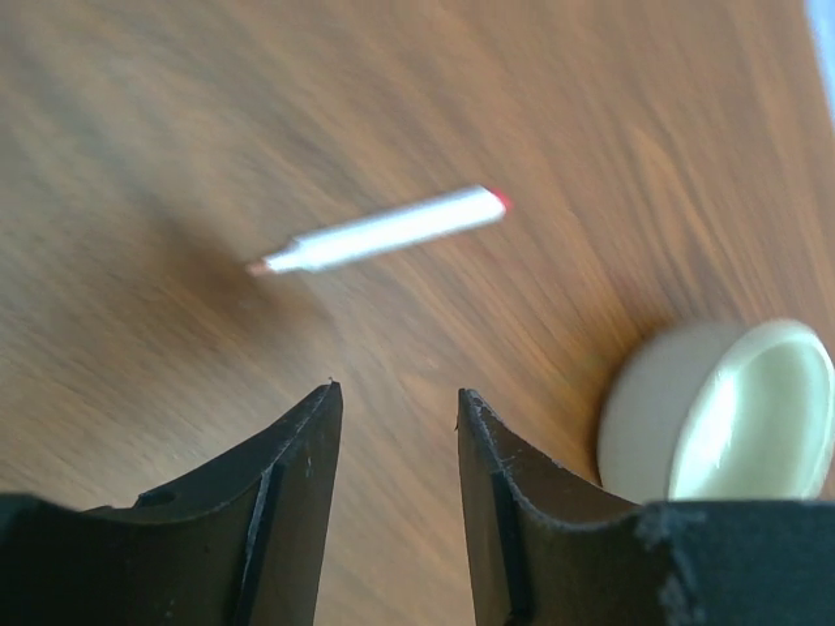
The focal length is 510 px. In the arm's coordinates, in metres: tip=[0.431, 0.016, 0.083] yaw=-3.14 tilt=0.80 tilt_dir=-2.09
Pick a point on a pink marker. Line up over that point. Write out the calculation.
Pink marker: at (471, 208)
Where the gripper would land: (327, 351)
Gap right in the picture ≈ 0.063 m
Gap up in the picture ≈ 0.059 m
Picture right, in the arm's axes = (cos(yaw), sin(yaw)) = (cos(-3.14), sin(-3.14)) = (-1.000, -0.002)
Picture up, in the arm's axes = (-sin(yaw), cos(yaw)) = (0.002, -1.000)
Move = gap right × picture right + gap up × picture up = 0.063 × (-1.000, -0.002) + 0.059 × (0.002, -1.000) = (-0.063, -0.059) m
New position = tip + move = (0.431, 0.016) + (-0.063, -0.059) = (0.368, -0.043) m
Distance to move = √((-0.063)² + (-0.059)²) = 0.086 m
Lined up to begin with (within 0.02 m)? 0.086 ≥ 0.02, so no
